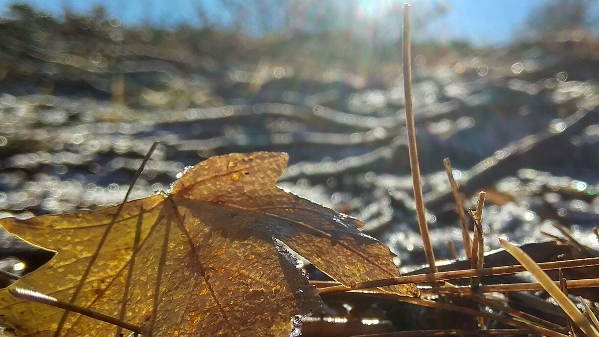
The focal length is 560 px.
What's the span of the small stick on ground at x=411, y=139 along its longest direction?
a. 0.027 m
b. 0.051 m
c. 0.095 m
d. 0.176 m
b

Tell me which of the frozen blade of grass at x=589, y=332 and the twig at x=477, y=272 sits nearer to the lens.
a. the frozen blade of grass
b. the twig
a

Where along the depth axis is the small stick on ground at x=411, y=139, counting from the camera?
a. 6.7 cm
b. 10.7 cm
b

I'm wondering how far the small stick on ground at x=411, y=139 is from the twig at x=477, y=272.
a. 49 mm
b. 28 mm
b

